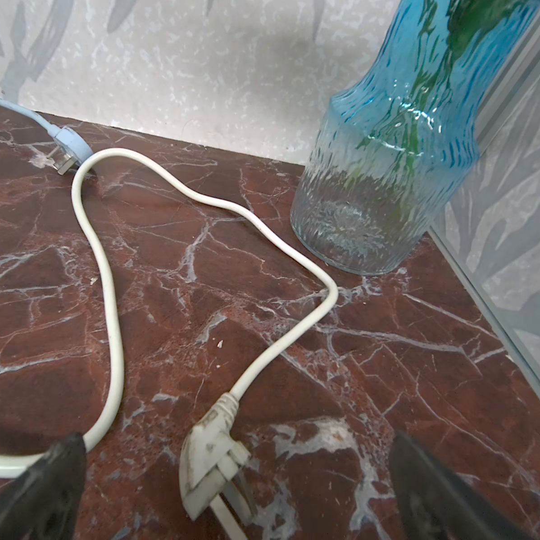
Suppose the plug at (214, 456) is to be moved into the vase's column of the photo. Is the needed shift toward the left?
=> no
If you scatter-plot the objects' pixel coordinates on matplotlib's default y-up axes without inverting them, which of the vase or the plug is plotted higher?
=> the plug
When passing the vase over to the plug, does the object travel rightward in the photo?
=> no
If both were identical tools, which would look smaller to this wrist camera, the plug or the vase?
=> the vase
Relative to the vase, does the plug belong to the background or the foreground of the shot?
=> the foreground
